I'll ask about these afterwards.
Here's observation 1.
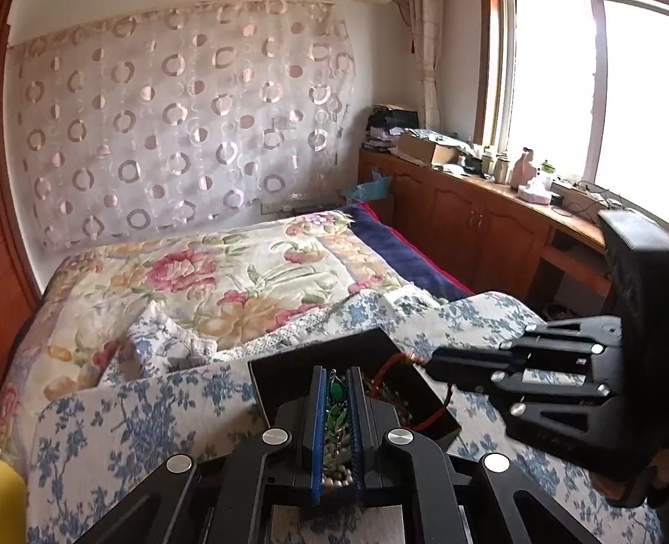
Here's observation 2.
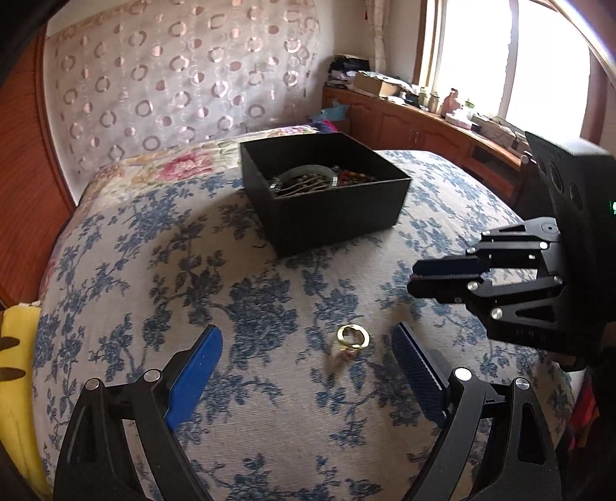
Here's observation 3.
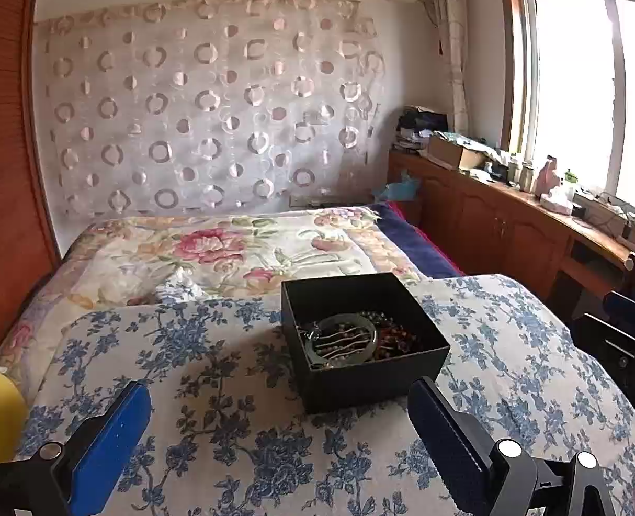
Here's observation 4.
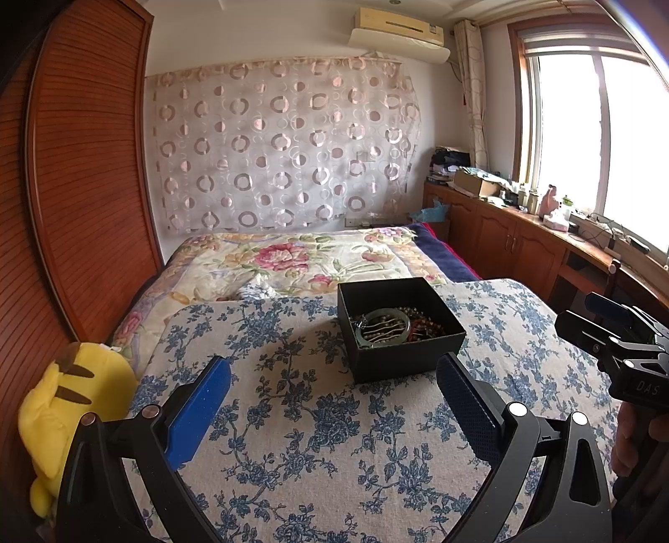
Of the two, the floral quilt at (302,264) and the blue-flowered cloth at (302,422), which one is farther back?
The floral quilt.
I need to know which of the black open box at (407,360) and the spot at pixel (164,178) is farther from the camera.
The spot at pixel (164,178).
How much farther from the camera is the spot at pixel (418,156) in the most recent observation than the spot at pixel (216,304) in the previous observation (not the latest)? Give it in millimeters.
1655 millimeters.
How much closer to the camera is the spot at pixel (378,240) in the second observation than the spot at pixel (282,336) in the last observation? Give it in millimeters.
126 millimeters.
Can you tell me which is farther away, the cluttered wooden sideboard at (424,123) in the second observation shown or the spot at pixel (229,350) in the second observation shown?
The cluttered wooden sideboard at (424,123) in the second observation shown.
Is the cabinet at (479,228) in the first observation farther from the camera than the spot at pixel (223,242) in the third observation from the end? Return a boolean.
True
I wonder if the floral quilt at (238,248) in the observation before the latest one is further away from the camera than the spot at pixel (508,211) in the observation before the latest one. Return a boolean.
False
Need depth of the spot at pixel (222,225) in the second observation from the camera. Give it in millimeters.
216 millimeters.
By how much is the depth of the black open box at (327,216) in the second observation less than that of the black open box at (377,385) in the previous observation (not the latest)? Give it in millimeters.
74 millimeters.
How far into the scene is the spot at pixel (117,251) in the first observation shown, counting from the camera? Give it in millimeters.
1088 millimeters.
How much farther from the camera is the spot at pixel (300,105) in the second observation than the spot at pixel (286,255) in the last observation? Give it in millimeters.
593 millimeters.
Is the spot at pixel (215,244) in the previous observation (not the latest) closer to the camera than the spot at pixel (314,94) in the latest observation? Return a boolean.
True
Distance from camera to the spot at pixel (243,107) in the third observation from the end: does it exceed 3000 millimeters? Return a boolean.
False
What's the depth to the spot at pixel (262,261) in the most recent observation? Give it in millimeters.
1195 millimeters.
